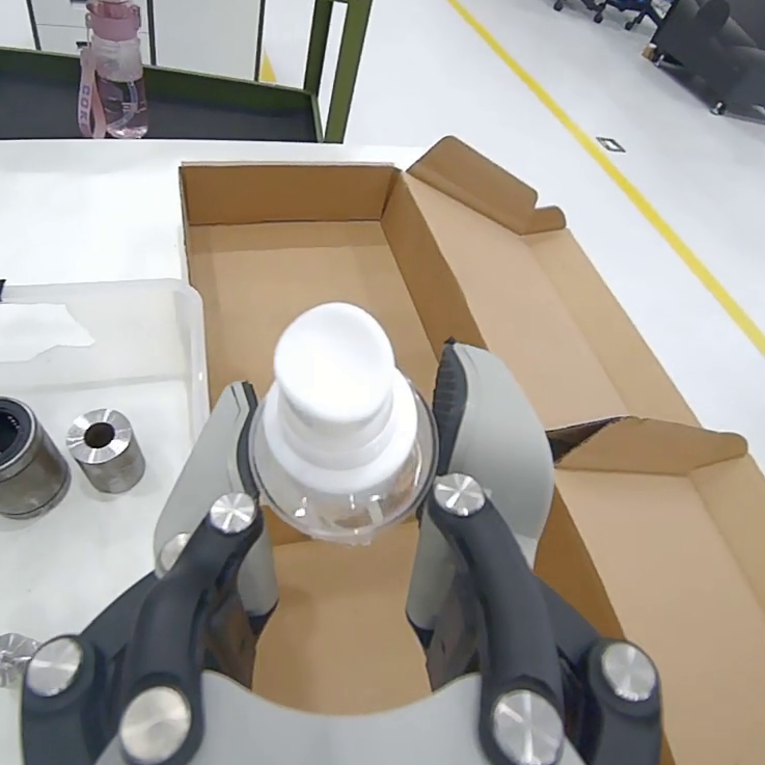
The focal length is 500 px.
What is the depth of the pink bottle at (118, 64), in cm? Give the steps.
Physical span ≈ 9.4 cm
Opposite edges: (81, 64), (141, 64)
Span in the image = 141 - 81 = 60 px
Distance from the camera = focal length × physical span / span in the image = 500 × 9.4 / 60 = 78.3 cm
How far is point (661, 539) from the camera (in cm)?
35.6
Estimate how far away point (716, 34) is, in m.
2.627
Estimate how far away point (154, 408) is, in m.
0.380
